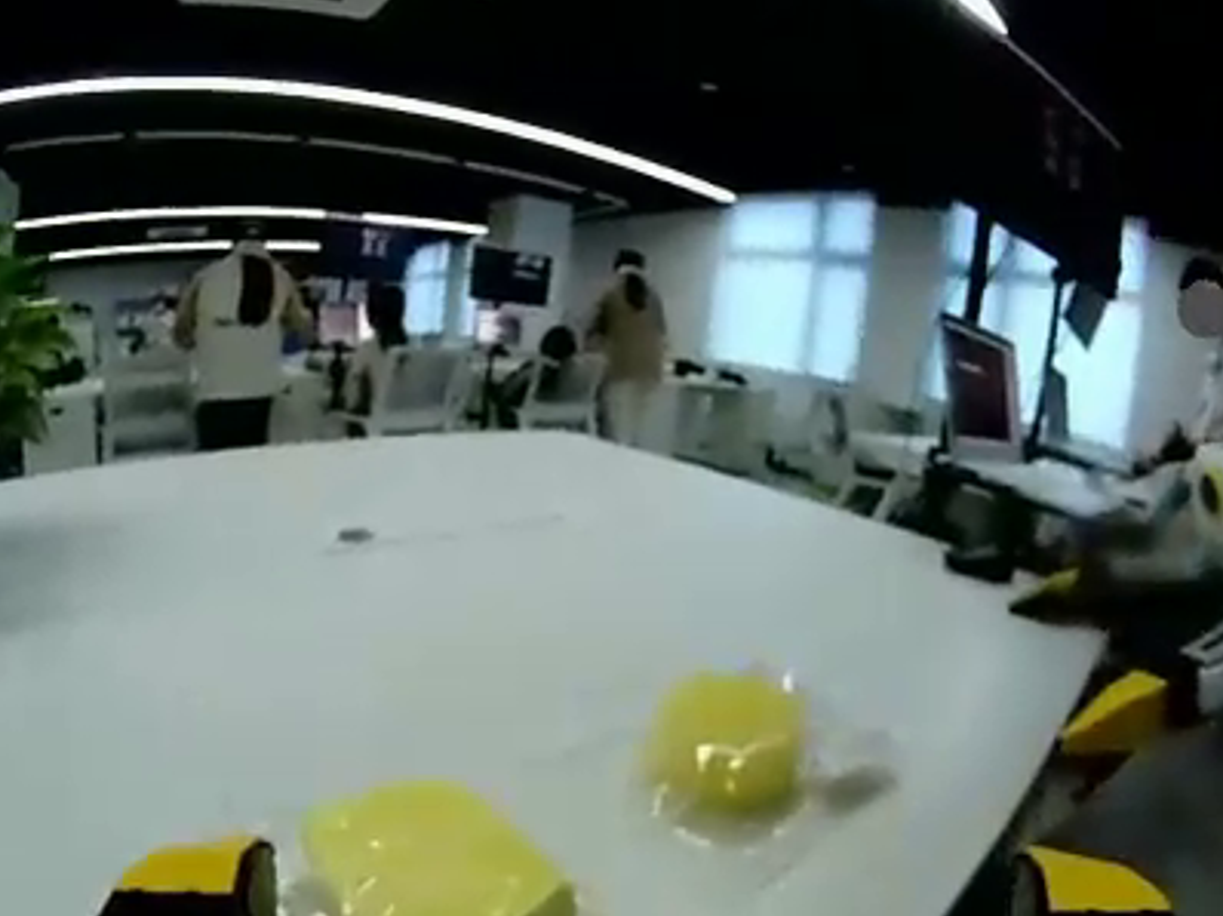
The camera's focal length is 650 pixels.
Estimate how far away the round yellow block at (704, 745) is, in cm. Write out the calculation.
Real size ≈ 7.3 cm
Edge pixels: (646, 745), (800, 745)
Size in the image = 800 - 646 = 154 px
Depth = focal length * real size / size in the image = 650 * 7.3 / 154 = 30.8 cm
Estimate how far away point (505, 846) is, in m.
0.205
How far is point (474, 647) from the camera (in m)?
0.428
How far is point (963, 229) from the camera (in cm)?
401.1
